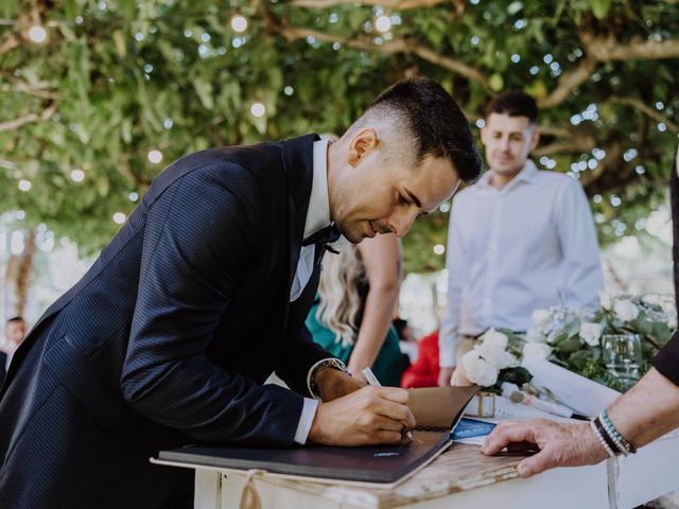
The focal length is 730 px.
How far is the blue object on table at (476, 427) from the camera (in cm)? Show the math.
Edges: (453, 430), (496, 424)
Actual size ≈ 9.3 cm
Size in the image = √((496 − 453)² + (430 − 424)²) = 43 px
Distance from the camera = focal length × actual size ÷ size in the image = 730 × 9.3 ÷ 43 = 157.9 cm
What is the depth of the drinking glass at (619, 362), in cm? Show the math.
Edges: (622, 333), (622, 392)
Actual size ≈ 17.1 cm
Size in the image = 392 − 333 = 59 px
Distance from the camera = focal length × actual size ÷ size in the image = 730 × 17.1 ÷ 59 = 211.6 cm
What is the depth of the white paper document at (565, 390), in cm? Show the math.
Edges: (522, 362), (612, 402)
Actual size ≈ 26.3 cm
Size in the image = √((612 − 522)² + (402 − 362)²) = 98 px
Distance from the camera = focal length × actual size ÷ size in the image = 730 × 26.3 ÷ 98 = 195.9 cm
